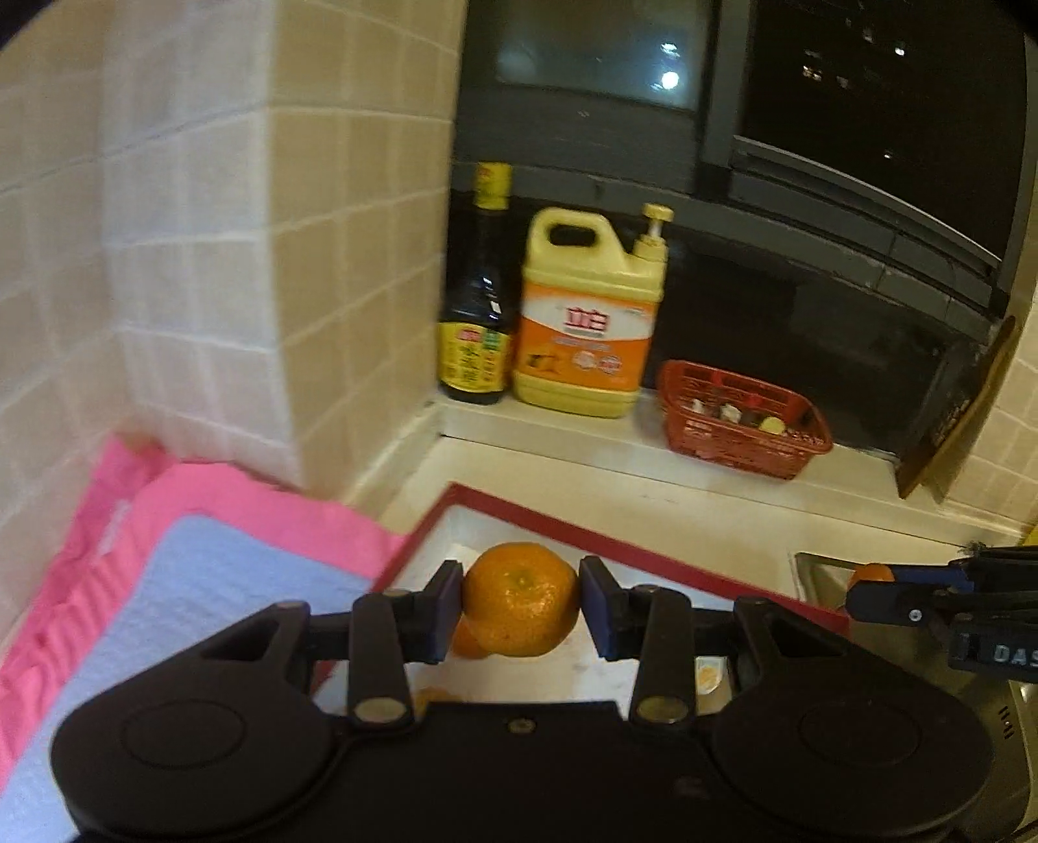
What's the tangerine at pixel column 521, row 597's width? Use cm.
Roughly 3.4 cm.

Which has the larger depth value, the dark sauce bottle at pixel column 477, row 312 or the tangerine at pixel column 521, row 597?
The dark sauce bottle.

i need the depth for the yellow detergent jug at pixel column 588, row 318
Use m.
Roughly 0.479 m.

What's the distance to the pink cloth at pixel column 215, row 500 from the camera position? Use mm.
Roughly 314 mm.

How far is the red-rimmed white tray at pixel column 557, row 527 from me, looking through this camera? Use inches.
Roughly 12.5 in.

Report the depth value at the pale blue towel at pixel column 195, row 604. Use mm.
Roughly 300 mm.

